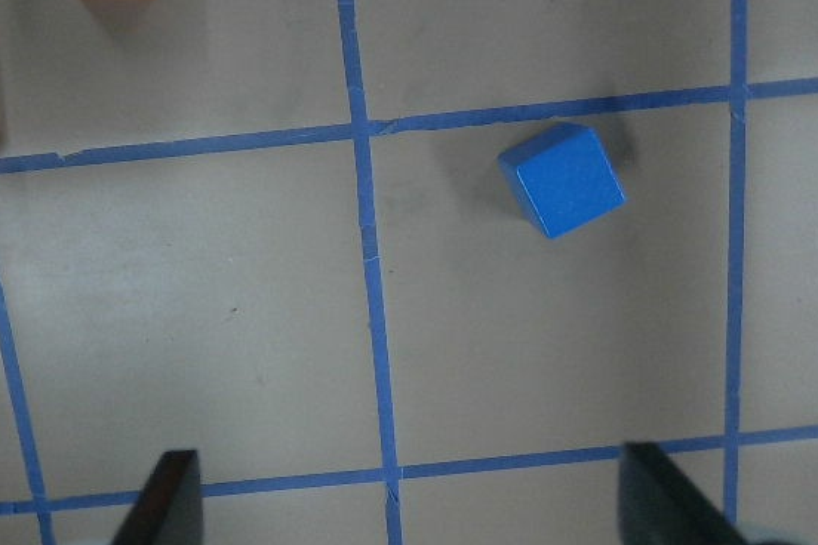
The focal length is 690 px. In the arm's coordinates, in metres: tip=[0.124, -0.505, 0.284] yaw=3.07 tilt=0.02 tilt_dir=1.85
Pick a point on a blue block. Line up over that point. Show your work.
Blue block: at (560, 175)
Going straight down, the gripper lands at: (370, 244)
Gap right in the picture ~ 0.106 m
Gap up in the picture ~ 0.046 m
Picture right, in the arm's axes = (cos(yaw), sin(yaw)) = (cos(3.07), sin(3.07)) = (-0.997, 0.072)
Picture up, in the arm's axes = (-sin(yaw), cos(yaw)) = (-0.072, -0.997)
Move = gap right * picture right + gap up * picture up = 0.106 * (-0.997, 0.072) + 0.046 * (-0.072, -0.997) = (-0.109, -0.038) m
New position = tip + move = (0.124, -0.505) + (-0.109, -0.038) = (0.015, -0.543) m
Length of the move = sqrt((-0.109)**2 + (-0.038)**2) = 0.115 m
Lined up before the move (within 0.02 m)? 0.115 >= 0.02, so no
